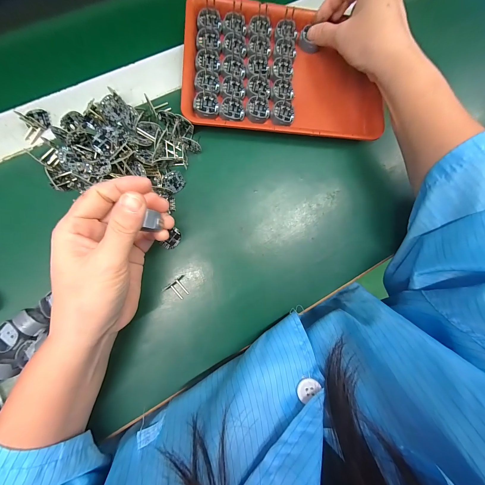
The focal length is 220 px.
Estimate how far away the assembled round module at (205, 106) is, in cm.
25.7
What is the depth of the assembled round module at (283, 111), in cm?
26.8
